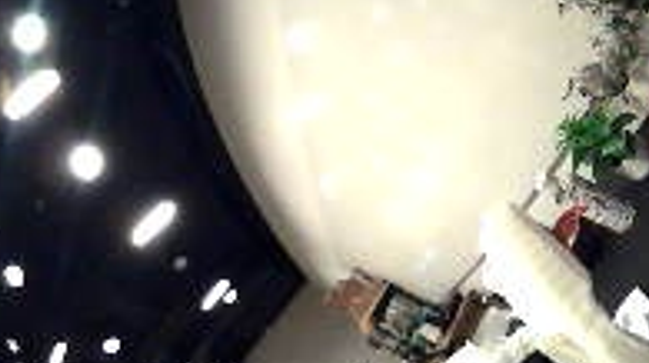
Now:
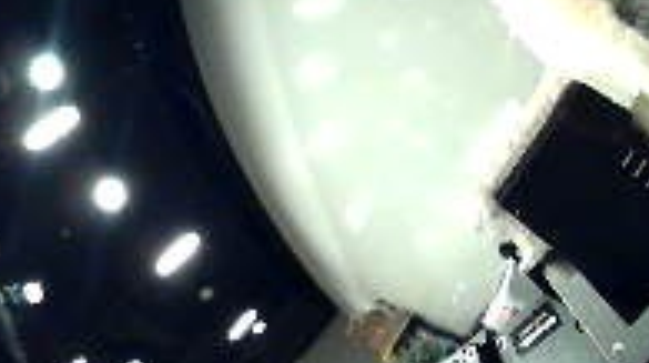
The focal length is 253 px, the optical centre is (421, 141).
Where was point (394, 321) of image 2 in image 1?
[370, 290]
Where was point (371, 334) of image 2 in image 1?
[347, 304]
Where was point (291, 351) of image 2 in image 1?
[260, 321]
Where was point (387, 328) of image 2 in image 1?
[364, 297]
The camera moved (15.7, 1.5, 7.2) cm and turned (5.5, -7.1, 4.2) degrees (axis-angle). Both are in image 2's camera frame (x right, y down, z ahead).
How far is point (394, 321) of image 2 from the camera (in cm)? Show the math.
Match in image 1: (370, 290)
Lens distortion: too large to triangulate
Depth ~ 208.6 cm
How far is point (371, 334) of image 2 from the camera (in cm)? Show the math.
Match in image 1: (347, 304)
Lens distortion: too large to triangulate
Depth ~ 200.8 cm
